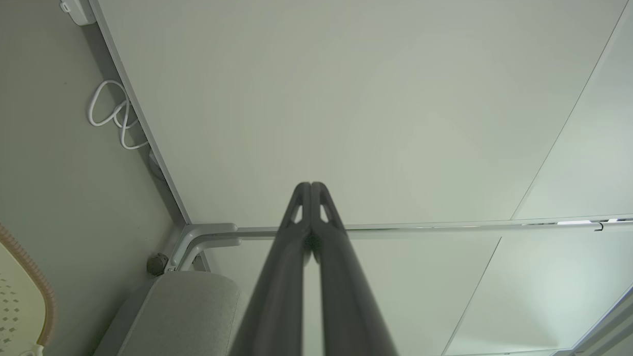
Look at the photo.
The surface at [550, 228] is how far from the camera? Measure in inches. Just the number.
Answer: 35.0
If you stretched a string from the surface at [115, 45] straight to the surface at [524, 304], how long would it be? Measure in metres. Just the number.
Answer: 1.898
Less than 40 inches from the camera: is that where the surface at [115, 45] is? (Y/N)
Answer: Y
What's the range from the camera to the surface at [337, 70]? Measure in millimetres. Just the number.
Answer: 606
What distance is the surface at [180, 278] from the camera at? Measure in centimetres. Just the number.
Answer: 65.7
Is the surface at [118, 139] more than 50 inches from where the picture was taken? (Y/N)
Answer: N
